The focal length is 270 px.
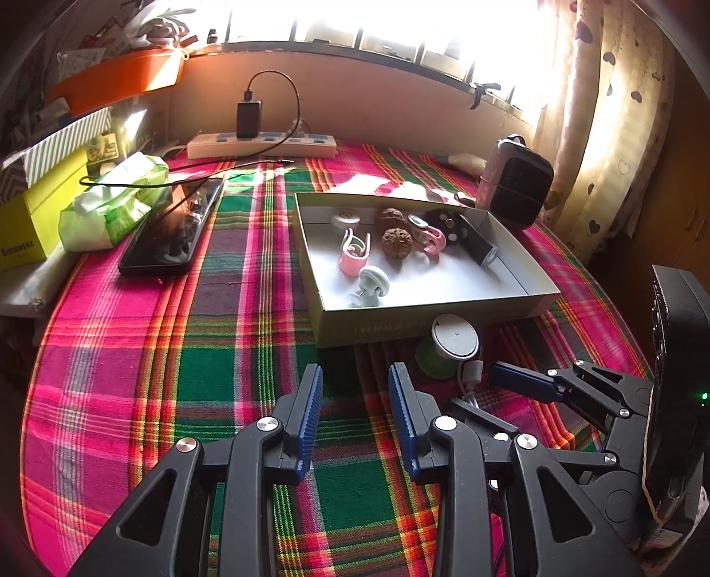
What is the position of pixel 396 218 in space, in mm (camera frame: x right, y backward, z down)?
(41, -253, -80)

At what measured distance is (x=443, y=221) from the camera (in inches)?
11.13

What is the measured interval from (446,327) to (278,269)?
133mm

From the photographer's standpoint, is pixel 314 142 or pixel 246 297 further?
pixel 314 142

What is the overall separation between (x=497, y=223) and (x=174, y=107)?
0.645m

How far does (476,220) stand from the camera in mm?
315

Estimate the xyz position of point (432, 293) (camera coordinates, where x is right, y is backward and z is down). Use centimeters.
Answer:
(6.7, -22.9, -0.7)

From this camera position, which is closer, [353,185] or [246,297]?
[246,297]

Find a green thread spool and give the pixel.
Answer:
(451, 349)

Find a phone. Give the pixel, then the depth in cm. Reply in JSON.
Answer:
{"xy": [173, 231], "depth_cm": 20.6}

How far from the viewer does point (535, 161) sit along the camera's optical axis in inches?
11.69

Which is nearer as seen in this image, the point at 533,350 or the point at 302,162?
the point at 533,350

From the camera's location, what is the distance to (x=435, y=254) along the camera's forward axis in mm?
263

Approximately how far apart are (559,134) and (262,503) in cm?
74.3

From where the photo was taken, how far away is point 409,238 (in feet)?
0.778

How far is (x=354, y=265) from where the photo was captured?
0.213 meters

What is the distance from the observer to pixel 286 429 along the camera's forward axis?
0.076 m

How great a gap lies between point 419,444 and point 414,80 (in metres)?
0.662

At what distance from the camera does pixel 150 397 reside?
122 millimetres

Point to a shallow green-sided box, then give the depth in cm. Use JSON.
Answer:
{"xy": [399, 328], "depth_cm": 17.1}
